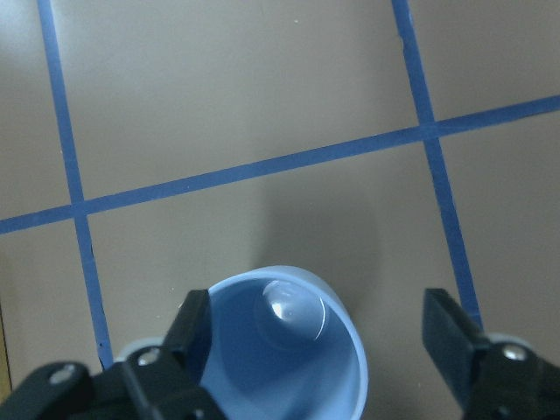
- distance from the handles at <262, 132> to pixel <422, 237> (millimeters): No handles in view.
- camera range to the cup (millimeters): 241
